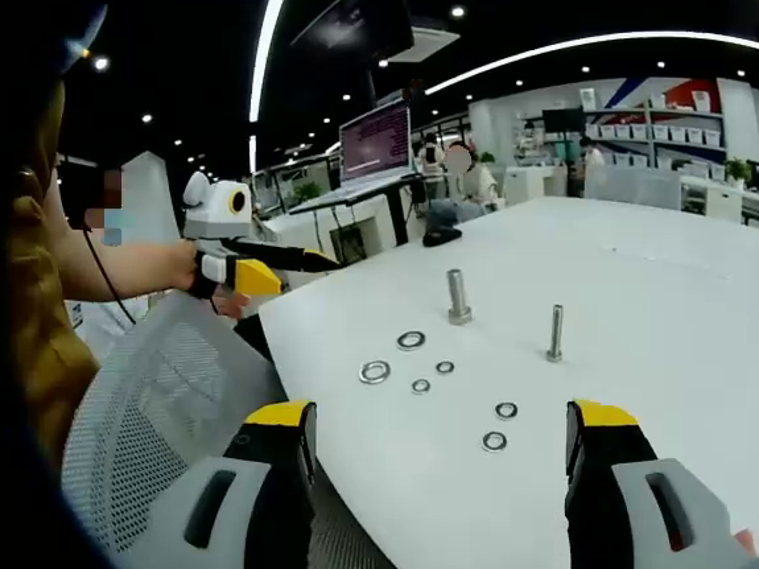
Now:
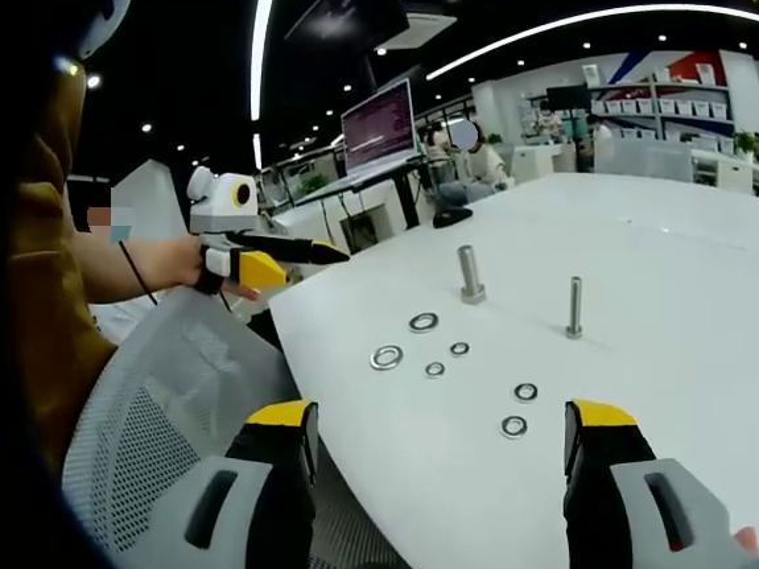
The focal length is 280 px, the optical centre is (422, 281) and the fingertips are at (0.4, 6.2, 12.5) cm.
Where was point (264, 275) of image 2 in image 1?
[259, 283]
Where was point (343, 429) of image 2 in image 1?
[332, 439]
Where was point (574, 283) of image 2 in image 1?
[556, 310]
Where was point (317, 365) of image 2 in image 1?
[307, 375]
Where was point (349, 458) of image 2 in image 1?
[339, 468]
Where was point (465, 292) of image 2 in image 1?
[452, 313]
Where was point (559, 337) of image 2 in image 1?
[539, 360]
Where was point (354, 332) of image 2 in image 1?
[343, 345]
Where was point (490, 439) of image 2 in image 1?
[471, 454]
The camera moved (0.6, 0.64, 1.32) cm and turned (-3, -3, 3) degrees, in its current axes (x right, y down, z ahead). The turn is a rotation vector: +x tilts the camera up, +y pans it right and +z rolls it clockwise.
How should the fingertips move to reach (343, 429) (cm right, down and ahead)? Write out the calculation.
Match in image 1: (332, 439)
Lens distortion: too large to triangulate
Estimated depth ≈ 20.2 cm
Right of the camera ≈ -6.5 cm
Down from the camera ≈ 12.3 cm
From the fingertips = (right, down, depth) − fingertips = (-6.5, 12.3, 20.2) − (0.4, 6.2, 12.5) = (-6.9, 6.1, 7.7) cm
Would closing now pinch that exact spot? no
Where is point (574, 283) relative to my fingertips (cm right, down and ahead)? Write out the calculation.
Match in image 1: (556, 310)
Lens distortion: too large to triangulate
Estimated depth ≈ 21.1 cm
Right of the camera ≈ 12.9 cm
Down from the camera ≈ 0.2 cm
From the fingertips = (right, down, depth) − fingertips = (12.9, 0.2, 21.1) − (0.4, 6.2, 12.5) = (12.5, -6.0, 8.6) cm
Would closing now pinch that exact spot? no
